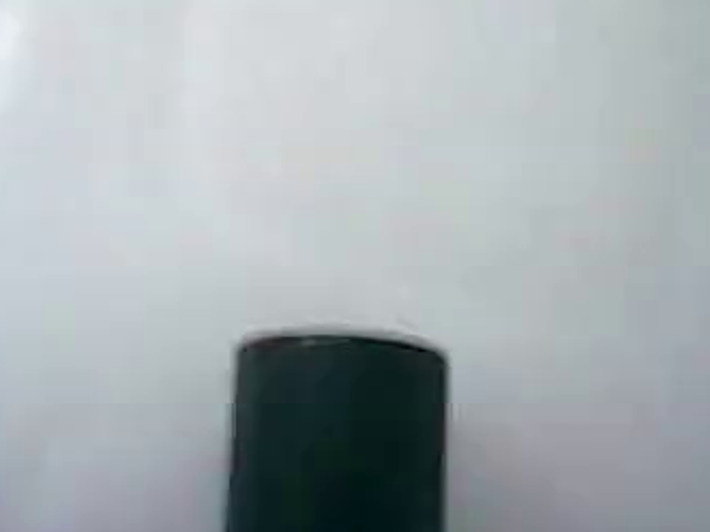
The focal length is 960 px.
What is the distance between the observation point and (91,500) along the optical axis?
22.4 cm

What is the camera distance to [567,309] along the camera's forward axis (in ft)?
0.735

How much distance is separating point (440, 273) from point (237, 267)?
4.6 cm

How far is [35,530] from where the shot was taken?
22.5cm

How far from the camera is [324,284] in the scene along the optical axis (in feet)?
0.708

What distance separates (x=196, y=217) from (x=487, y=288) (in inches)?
2.65

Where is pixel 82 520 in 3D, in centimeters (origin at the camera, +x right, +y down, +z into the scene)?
(-6.3, 5.8, 22.5)

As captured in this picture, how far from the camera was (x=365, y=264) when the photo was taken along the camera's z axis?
21.6cm

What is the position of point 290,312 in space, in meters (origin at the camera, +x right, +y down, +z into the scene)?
(-0.014, 0.010, 0.217)

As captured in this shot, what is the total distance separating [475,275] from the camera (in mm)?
219

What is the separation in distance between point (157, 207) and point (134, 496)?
2.70 inches

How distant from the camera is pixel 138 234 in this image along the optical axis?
0.208 meters

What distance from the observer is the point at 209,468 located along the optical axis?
0.225 meters

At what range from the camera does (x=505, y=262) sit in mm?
219

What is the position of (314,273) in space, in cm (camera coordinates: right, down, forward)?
(-0.9, 0.2, 21.5)
